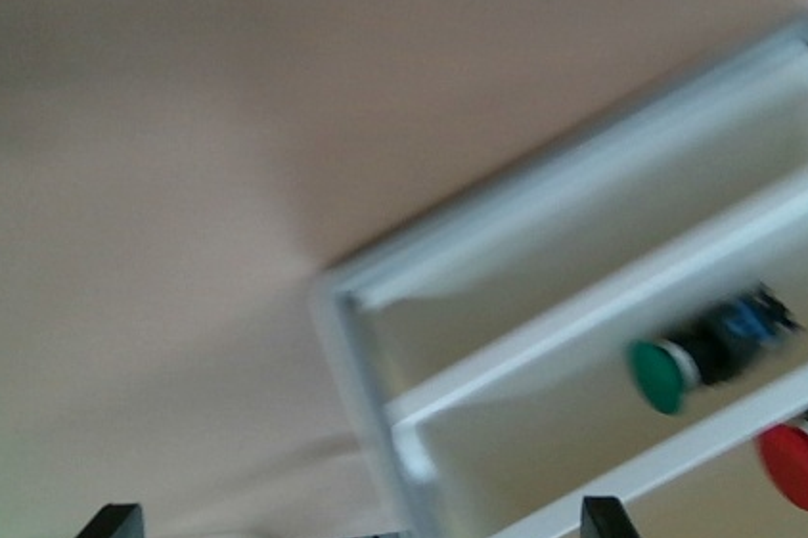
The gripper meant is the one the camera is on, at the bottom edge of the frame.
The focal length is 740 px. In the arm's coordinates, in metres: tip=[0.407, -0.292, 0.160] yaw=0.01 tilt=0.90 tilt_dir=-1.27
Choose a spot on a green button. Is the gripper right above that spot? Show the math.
Green button: pixel (663, 374)
Where the gripper would land: (214, 56)
Gap right in the image ≈ 0.152 m
Gap up in the image ≈ -0.146 m
Image right, in the arm's axes = (cos(yaw), sin(yaw)) = (cos(0.01), sin(0.01)) = (1.000, 0.010)
Image up, in the arm's axes = (-sin(yaw), cos(yaw)) = (-0.010, 1.000)
Move = gap right * image right + gap up * image up = 0.152 * (1.000, 0.010) + (-0.146) * (-0.010, 1.000) = (0.153, -0.144) m
Goal = tip + move = (0.407, -0.292) + (0.153, -0.144) = (0.560, -0.436) m
Distance to move = sqrt(0.153^2 + (-0.144)^2) = 0.210 m
Lined up (within 0.02 m)? 0.210 >= 0.02, so no
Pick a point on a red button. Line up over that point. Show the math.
Red button: pixel (795, 460)
Where the gripper would land: (214, 56)
Gap right in the image ≈ 0.169 m
Gap up in the image ≈ -0.123 m
Image right, in the arm's axes = (cos(yaw), sin(yaw)) = (cos(0.01), sin(0.01)) = (1.000, 0.010)
Image up, in the arm's axes = (-sin(yaw), cos(yaw)) = (-0.010, 1.000)
Move = gap right * image right + gap up * image up = 0.169 * (1.000, 0.010) + (-0.123) * (-0.010, 1.000) = (0.170, -0.121) m
Goal = tip + move = (0.407, -0.292) + (0.170, -0.121) = (0.577, -0.413) m
Distance to move = sqrt(0.170^2 + (-0.121)^2) = 0.209 m
Lined up before moving (within 0.02 m)? 0.209 >= 0.02, so no
